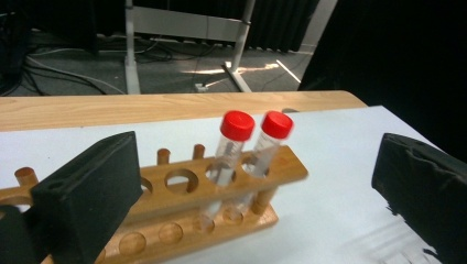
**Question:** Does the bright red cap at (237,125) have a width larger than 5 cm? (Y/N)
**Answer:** N

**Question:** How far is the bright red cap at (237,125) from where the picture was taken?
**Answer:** 147 mm

